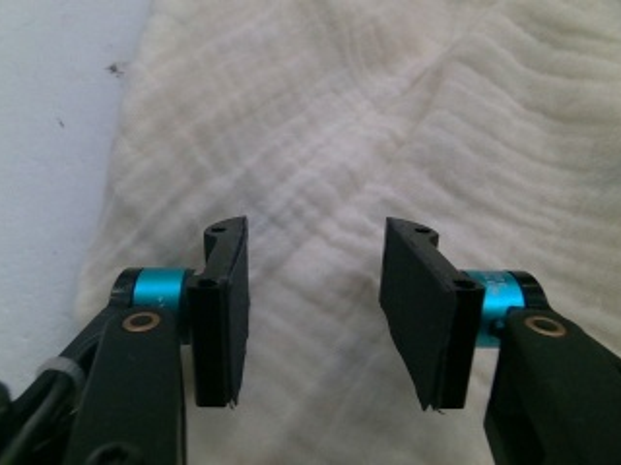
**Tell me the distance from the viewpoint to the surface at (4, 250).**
Roughly 108 millimeters.

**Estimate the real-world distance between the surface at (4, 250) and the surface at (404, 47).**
Roughly 151 millimeters.

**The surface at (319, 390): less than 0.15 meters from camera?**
Yes.

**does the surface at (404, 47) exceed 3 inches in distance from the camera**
Yes.

